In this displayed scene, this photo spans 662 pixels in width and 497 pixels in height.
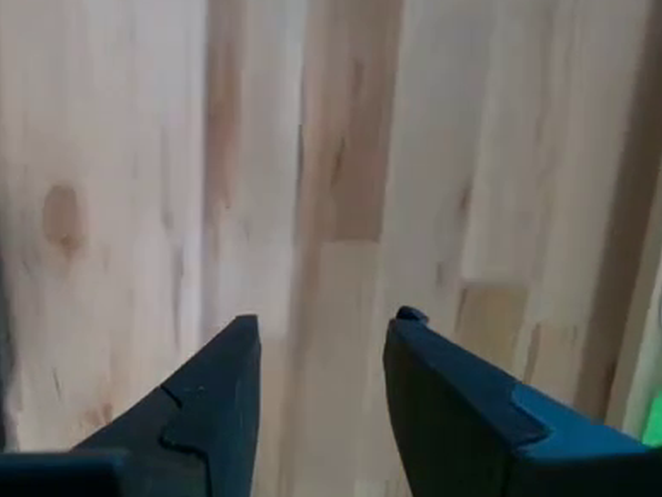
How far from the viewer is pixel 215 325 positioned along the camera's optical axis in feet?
0.904

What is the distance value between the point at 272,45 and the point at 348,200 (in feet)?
0.265

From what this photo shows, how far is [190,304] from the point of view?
0.886 ft

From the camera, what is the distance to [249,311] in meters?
0.277

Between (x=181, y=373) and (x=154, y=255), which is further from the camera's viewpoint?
(x=154, y=255)

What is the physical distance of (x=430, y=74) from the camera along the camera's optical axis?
0.265 metres

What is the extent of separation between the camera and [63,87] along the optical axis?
23.4 cm

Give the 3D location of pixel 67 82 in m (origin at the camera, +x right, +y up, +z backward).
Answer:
(-0.117, 0.074, -0.234)

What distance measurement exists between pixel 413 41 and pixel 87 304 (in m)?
0.199

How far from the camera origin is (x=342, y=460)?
0.309 m

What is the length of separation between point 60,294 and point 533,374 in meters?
0.253

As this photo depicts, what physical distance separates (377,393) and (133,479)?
27.8 centimetres

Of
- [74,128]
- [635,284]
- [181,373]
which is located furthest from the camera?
[635,284]

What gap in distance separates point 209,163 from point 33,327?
0.388 ft

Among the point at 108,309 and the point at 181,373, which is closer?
the point at 181,373

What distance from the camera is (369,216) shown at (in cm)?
27.6

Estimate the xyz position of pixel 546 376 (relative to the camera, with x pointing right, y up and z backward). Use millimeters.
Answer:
(117, -71, -320)

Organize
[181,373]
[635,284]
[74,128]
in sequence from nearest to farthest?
1. [181,373]
2. [74,128]
3. [635,284]

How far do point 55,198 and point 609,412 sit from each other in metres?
0.304

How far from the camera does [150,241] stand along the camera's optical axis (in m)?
0.259

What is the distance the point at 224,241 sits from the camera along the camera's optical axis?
26.6cm

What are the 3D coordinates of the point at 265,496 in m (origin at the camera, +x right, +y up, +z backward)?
(-0.037, -0.137, -0.306)
